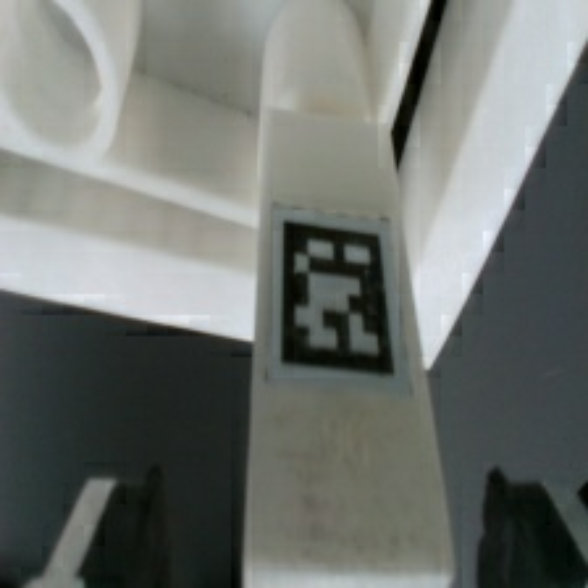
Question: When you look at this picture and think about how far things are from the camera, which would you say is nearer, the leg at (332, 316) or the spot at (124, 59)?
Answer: The leg at (332, 316)

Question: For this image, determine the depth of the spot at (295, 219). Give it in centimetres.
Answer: 8.2 cm

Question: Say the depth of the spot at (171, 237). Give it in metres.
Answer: 0.129 m

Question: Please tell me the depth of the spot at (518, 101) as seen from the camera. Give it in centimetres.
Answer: 10.1 cm

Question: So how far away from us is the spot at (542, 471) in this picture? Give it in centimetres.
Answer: 25.1 cm

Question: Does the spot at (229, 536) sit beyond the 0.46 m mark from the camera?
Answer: No

